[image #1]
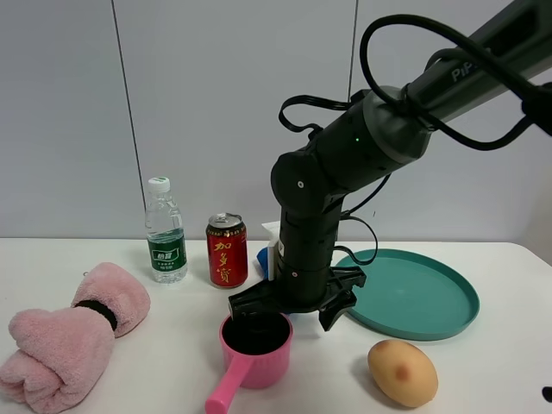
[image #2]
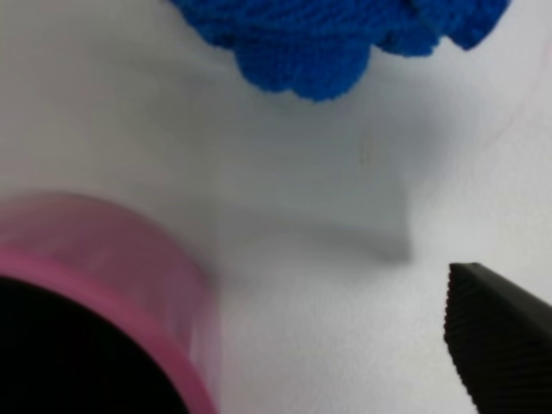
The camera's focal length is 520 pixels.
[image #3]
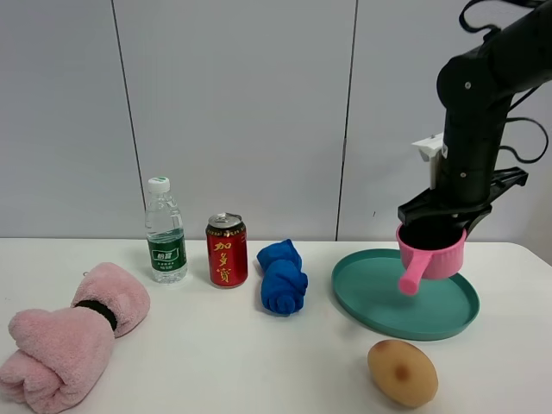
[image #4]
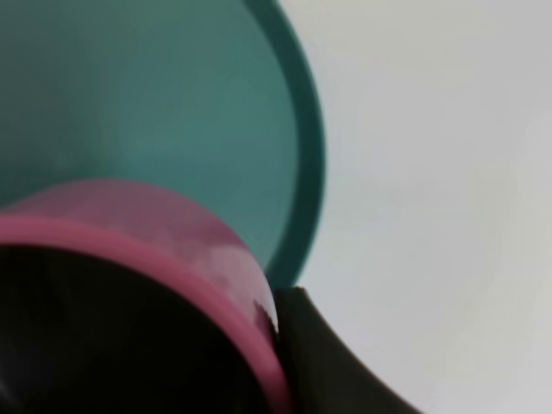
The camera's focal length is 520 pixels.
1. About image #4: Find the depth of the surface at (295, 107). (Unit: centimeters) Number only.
20.9
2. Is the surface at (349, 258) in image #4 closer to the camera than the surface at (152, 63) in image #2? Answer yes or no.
no
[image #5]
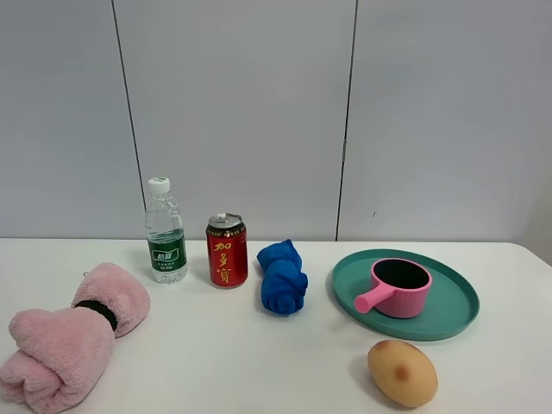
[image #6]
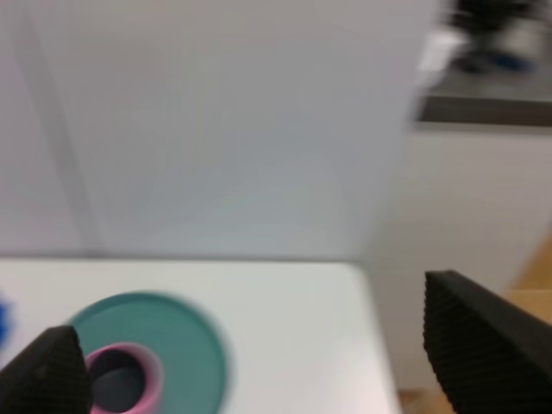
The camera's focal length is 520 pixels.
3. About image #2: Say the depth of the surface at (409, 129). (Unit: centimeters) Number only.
11.6
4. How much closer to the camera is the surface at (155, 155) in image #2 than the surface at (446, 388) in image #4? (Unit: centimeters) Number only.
11.5
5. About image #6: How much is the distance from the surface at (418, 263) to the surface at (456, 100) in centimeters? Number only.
33.5
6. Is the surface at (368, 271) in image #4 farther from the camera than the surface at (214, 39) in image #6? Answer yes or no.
no
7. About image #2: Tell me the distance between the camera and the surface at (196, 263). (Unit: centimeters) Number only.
12.3
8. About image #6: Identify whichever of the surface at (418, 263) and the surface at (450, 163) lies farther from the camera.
surface at (418, 263)
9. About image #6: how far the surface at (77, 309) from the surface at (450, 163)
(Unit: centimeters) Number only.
54.4
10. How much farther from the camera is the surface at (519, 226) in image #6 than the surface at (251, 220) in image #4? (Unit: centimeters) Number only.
63.2
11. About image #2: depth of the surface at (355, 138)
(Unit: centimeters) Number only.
11.6
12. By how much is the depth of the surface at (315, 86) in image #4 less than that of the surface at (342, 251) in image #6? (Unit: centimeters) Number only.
52.3
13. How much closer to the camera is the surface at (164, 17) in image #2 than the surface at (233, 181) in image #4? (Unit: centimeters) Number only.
9.3
